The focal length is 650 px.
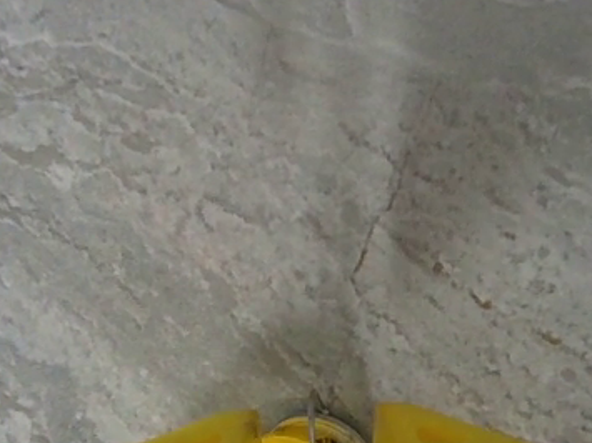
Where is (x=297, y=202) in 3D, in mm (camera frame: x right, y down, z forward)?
(0, -3, 100)

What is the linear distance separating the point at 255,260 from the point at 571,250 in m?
0.047

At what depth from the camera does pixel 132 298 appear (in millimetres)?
113

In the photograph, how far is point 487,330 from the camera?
0.313 ft

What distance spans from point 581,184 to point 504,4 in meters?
0.026

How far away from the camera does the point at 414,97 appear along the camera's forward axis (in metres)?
0.091

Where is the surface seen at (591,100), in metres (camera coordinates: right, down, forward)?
(0.039, -0.016, 0.085)

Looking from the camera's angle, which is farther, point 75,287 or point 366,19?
point 75,287

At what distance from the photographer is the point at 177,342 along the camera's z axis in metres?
0.112

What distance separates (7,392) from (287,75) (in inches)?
3.21

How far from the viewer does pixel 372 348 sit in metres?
0.101

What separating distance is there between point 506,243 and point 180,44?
0.188ft

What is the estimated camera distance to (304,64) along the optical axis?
9.5 centimetres

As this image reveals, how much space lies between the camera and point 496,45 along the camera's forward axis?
0.087 meters

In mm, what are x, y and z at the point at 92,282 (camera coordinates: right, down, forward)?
(-35, 11, 115)

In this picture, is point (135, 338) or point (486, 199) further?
point (135, 338)

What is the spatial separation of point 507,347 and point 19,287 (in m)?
0.085

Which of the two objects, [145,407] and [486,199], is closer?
[486,199]

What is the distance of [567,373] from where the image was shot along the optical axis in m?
0.093

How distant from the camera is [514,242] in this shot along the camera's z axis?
92mm
